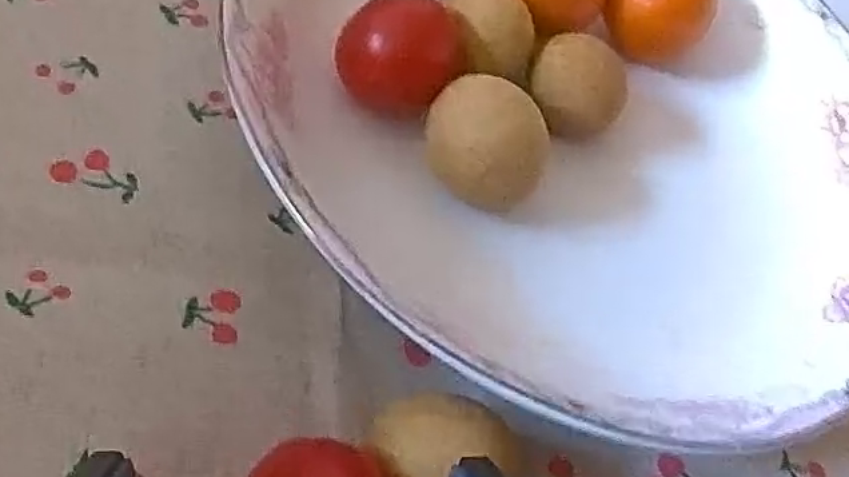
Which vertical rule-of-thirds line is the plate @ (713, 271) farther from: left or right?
Left

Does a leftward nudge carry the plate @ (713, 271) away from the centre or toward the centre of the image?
Toward the centre

